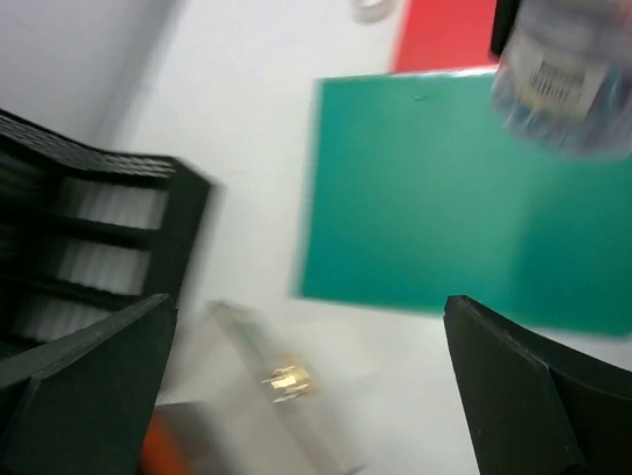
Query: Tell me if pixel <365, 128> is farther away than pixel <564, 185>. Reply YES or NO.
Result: YES
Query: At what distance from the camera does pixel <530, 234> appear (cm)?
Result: Approx. 40.1cm
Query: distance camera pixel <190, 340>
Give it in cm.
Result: Approx. 52.0cm
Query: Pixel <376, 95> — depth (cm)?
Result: Approx. 48.1cm
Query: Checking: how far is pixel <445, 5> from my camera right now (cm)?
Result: Approx. 48.9cm
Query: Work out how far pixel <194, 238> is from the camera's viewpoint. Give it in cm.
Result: Approx. 52.0cm
